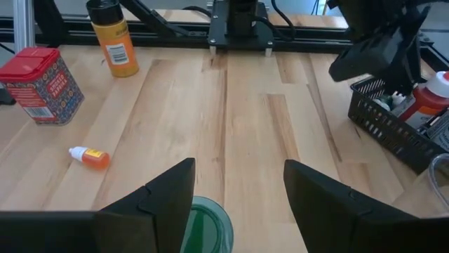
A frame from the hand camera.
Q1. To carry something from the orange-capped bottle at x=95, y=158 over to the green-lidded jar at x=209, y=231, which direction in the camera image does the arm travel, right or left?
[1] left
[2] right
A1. 2

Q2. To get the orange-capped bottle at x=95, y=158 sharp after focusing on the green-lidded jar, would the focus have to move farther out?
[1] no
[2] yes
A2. 2

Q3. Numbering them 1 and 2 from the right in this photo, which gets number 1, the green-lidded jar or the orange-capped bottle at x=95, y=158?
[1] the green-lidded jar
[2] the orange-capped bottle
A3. 1

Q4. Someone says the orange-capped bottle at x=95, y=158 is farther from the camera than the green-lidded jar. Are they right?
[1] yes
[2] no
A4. 1

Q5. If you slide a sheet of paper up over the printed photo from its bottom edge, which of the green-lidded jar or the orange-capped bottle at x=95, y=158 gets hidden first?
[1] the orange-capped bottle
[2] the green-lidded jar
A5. 2

